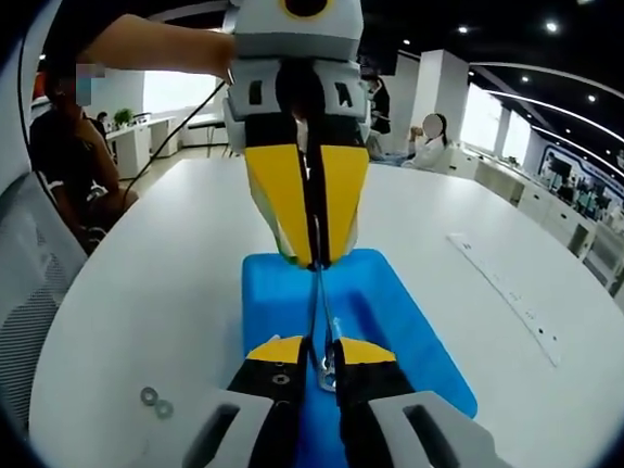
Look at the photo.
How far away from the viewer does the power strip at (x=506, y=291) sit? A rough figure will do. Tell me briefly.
Seen from the camera, the power strip at (x=506, y=291) lies at a depth of 24 cm.
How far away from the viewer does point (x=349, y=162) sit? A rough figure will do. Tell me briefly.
Seen from the camera, point (x=349, y=162) lies at a depth of 9 cm.
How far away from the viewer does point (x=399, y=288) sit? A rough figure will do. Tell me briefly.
Seen from the camera, point (x=399, y=288) lies at a depth of 17 cm.
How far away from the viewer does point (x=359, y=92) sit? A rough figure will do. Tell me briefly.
Seen from the camera, point (x=359, y=92) lies at a depth of 11 cm.
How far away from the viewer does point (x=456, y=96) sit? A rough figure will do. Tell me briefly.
Seen from the camera, point (x=456, y=96) lies at a depth of 300 cm.
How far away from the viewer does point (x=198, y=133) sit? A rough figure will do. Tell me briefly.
Seen from the camera, point (x=198, y=133) lies at a depth of 367 cm.
